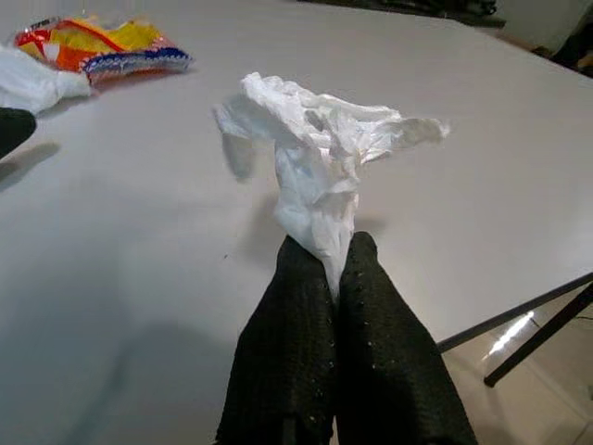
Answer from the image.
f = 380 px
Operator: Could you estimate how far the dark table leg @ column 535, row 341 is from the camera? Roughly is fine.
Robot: 0.92 m.
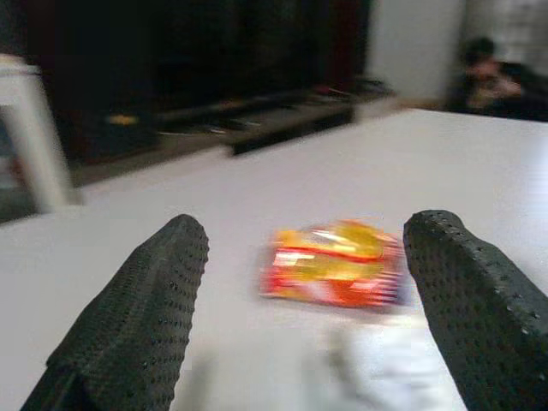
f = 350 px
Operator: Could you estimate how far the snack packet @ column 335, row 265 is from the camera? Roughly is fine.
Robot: 0.25 m.
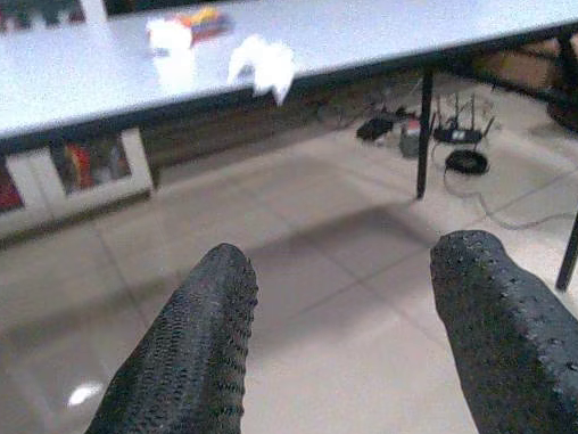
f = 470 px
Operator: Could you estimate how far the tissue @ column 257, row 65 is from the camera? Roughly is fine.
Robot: 0.50 m.
